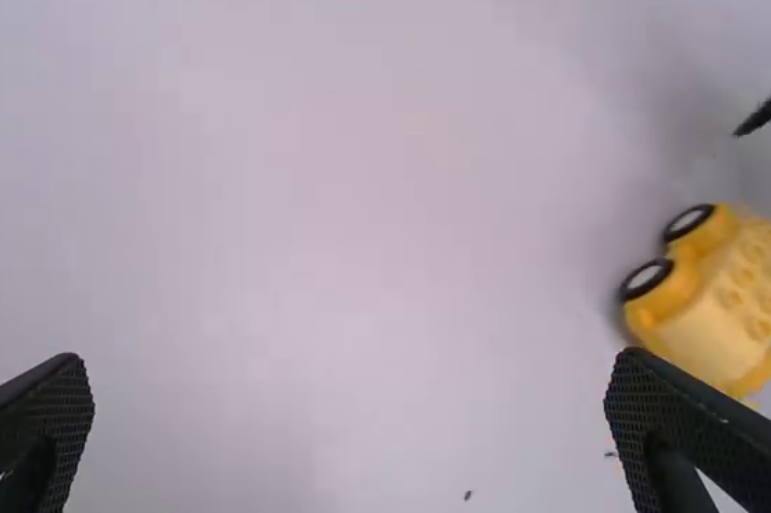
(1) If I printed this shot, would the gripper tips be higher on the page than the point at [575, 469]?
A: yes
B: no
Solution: A
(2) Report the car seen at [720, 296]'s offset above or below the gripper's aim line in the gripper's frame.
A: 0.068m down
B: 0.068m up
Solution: A
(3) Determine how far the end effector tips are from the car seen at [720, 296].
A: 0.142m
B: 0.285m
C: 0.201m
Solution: C
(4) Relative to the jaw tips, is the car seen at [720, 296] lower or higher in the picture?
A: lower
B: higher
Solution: B
